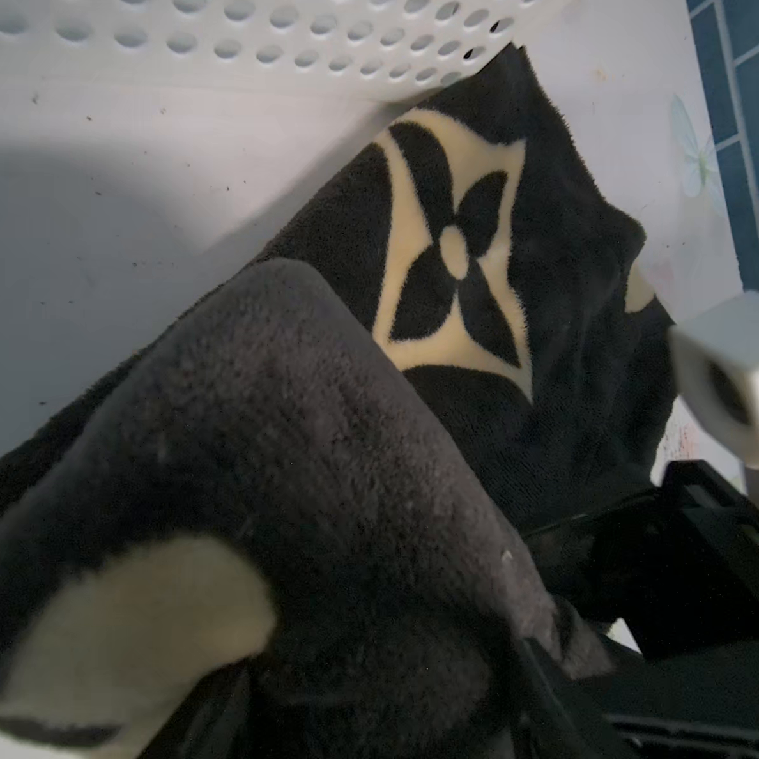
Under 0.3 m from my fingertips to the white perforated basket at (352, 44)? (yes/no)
Yes
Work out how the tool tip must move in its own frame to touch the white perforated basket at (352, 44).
Left: 0.012 m, up: 0.119 m, forward: 0.111 m
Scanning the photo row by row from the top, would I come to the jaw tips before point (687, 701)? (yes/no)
Yes
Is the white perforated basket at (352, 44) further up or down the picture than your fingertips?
Up
